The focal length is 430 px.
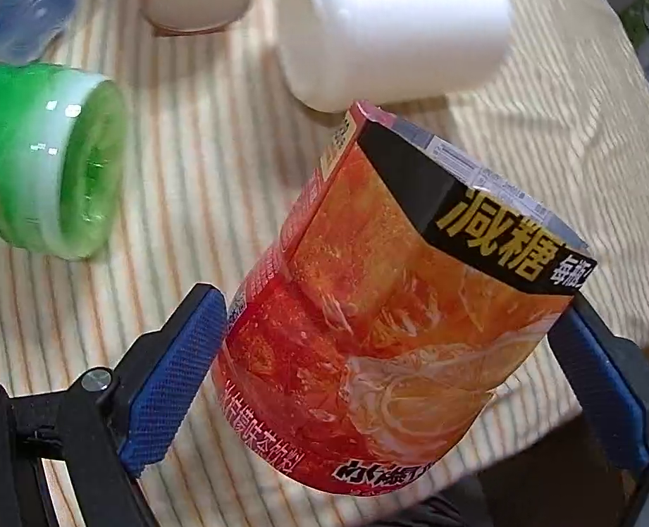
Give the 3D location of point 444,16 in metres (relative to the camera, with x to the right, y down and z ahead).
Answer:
(0.050, -0.104, 0.158)

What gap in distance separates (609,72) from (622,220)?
0.151 m

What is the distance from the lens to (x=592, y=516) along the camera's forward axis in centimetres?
73.8

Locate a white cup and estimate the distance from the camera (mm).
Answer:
[394, 31], 153 mm

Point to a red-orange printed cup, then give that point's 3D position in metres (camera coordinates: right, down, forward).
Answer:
(402,327), at (0.015, 0.013, 0.083)

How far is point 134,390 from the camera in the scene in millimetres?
80

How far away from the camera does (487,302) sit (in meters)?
0.078

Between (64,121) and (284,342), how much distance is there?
89 millimetres

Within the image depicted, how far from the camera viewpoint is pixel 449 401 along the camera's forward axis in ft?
0.298

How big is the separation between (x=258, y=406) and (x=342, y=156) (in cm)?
6.4

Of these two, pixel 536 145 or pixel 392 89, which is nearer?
pixel 392 89

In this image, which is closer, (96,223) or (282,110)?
(96,223)

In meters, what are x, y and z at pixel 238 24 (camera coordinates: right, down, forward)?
(-0.049, -0.122, 0.201)

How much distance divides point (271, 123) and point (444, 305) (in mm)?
148

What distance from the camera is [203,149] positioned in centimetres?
18.7

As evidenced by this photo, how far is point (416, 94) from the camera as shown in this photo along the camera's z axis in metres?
0.190

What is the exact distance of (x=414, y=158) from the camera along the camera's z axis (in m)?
0.076

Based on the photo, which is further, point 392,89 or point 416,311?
point 392,89

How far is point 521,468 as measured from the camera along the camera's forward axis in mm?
937
